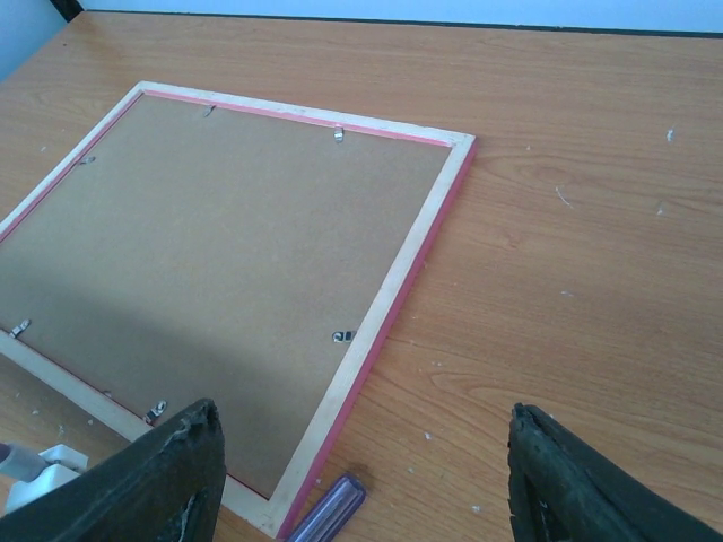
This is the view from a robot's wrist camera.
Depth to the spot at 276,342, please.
I'd estimate 33.2 cm.
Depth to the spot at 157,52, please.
I'd estimate 62.1 cm.
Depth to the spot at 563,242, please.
I'd estimate 32.7 cm.
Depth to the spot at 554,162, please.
I'd estimate 36.7 cm.
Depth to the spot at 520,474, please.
I'd estimate 8.7 cm.
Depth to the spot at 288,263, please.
I'd estimate 36.6 cm.
